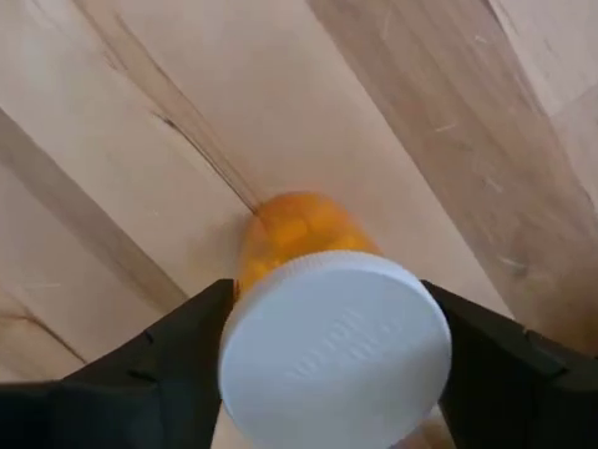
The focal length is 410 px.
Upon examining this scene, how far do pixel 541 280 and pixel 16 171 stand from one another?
183mm

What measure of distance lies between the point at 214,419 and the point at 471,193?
106 millimetres

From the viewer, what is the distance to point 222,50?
4.58 inches

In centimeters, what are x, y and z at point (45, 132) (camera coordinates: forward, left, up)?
(11.8, 7.6, 2.7)

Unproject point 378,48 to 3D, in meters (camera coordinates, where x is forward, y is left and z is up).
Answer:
(0.121, -0.023, 0.052)

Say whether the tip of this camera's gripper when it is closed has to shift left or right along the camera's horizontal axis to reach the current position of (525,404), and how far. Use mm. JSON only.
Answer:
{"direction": "right", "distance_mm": 27}

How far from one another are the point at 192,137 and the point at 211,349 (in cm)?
6.8

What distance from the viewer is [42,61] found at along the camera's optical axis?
112mm

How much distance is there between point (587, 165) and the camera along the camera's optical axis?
14.0 cm

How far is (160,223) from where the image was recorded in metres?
0.13

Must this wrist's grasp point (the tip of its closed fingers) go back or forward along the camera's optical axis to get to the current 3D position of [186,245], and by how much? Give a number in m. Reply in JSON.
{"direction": "forward", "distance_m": 0.024}

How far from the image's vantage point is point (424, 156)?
0.435 feet

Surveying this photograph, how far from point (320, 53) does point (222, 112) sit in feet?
0.11

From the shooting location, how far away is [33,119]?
116 millimetres

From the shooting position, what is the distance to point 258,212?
0.13 metres

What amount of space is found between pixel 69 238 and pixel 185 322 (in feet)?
0.24

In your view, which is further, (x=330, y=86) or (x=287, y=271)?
(x=330, y=86)

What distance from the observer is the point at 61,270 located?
13.2 centimetres

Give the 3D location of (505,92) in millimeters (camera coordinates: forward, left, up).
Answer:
(129, -65, 42)

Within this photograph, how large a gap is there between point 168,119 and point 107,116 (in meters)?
0.02

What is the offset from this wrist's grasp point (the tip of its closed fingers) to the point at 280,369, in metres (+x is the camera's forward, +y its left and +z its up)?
(-0.035, 0.011, -0.008)

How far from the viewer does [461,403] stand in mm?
81

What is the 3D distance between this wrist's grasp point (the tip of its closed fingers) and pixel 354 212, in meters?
0.04

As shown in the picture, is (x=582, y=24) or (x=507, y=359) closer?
(x=507, y=359)

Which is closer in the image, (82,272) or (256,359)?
(256,359)
